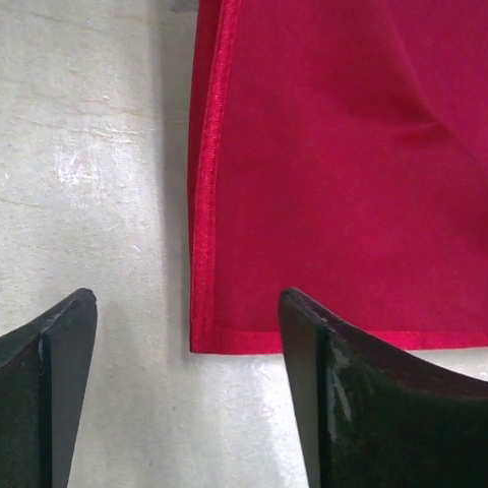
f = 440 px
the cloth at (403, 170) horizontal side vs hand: right
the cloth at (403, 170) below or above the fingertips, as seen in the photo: above
